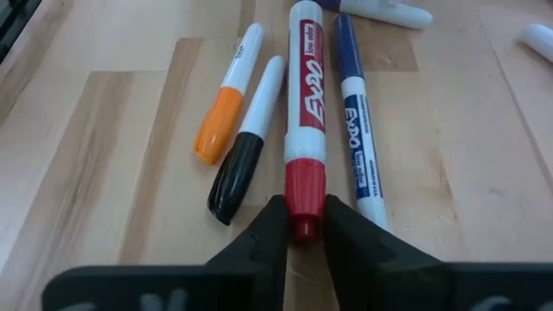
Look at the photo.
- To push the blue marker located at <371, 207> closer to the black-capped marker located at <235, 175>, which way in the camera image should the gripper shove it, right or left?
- Left.
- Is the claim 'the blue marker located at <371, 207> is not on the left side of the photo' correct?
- Yes.
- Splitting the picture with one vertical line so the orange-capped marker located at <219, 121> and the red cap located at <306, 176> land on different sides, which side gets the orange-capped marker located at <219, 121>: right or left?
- Left.
